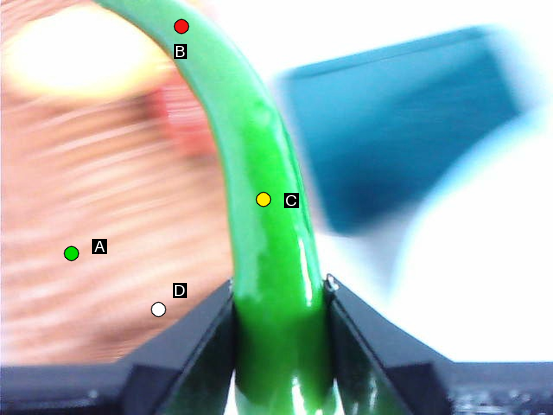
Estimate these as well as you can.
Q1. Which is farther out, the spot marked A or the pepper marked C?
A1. the spot marked A

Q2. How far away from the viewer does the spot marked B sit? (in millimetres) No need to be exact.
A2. ~125 millimetres

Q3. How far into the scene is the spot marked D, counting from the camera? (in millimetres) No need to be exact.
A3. ~299 millimetres

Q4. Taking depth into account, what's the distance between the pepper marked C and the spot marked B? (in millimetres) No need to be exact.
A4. ~64 millimetres

